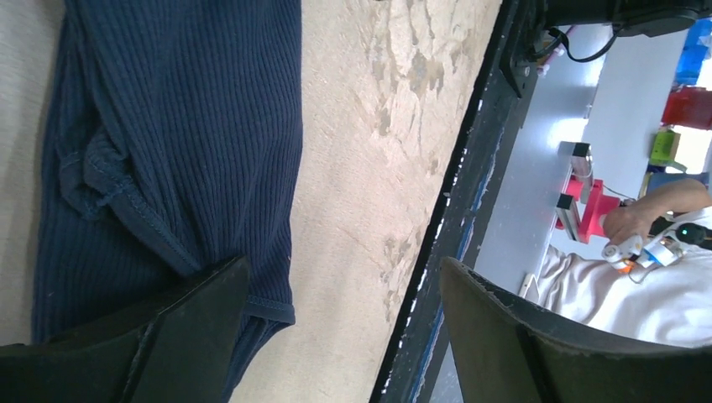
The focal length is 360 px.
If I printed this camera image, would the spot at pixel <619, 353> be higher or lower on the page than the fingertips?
Lower
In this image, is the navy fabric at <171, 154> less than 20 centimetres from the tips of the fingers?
Yep
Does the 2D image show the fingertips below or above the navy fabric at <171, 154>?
Below
